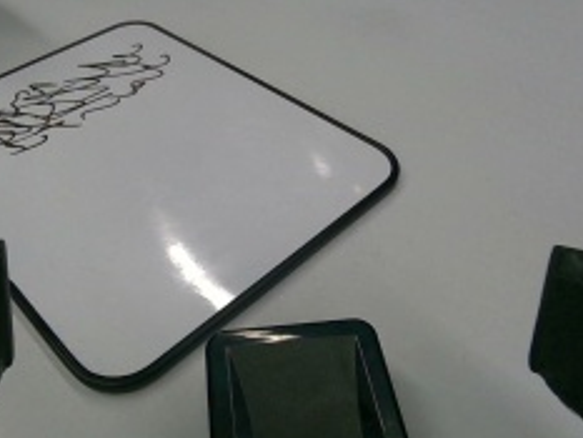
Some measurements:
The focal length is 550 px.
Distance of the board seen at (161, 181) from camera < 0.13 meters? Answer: No
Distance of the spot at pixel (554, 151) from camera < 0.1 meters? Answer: No
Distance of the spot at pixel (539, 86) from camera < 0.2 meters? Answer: No
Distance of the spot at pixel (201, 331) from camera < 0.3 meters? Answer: Yes
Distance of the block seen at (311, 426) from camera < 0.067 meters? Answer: No
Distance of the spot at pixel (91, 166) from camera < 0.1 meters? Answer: No
